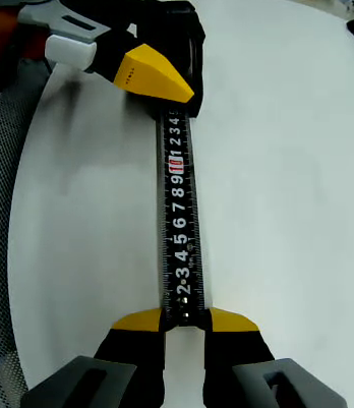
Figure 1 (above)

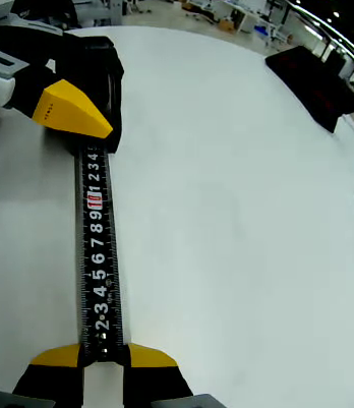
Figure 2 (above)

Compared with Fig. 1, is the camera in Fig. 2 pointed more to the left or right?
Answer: Right.
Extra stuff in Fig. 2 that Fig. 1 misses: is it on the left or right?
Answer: Right.
